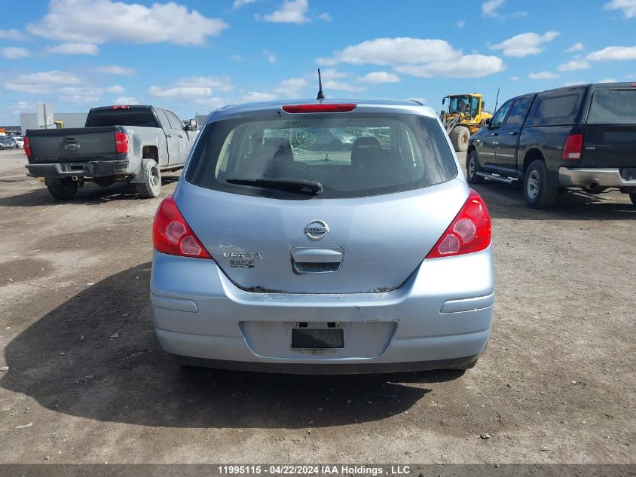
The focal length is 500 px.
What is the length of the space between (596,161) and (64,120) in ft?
218

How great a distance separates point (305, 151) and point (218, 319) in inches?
44.0

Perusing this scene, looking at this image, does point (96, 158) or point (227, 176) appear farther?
point (96, 158)

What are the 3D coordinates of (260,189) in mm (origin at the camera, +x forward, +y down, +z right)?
(2767, -270, -317)

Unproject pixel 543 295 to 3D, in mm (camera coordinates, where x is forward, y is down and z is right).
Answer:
(4884, 555, 2191)

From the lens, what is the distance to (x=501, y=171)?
10.9 metres

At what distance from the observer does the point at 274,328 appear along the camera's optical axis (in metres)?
2.63

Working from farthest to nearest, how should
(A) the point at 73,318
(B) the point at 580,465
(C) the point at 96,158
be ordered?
(C) the point at 96,158 > (A) the point at 73,318 > (B) the point at 580,465

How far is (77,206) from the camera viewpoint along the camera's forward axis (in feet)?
34.3

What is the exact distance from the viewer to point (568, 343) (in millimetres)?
3835

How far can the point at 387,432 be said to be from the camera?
2748 millimetres

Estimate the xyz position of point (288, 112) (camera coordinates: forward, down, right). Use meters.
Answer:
(2.97, -0.74, -0.18)

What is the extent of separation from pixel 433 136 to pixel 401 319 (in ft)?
3.70

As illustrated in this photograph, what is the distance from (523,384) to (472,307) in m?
0.98

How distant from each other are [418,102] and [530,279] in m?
2.92

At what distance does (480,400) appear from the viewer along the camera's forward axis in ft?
10.1

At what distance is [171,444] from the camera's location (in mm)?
2636

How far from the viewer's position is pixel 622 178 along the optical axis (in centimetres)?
800

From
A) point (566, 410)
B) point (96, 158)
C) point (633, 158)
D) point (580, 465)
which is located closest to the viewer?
point (580, 465)

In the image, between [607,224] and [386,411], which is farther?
[607,224]

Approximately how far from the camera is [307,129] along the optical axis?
2998 millimetres

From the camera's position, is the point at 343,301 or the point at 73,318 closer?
the point at 343,301

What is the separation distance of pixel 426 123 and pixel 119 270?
4.20 meters
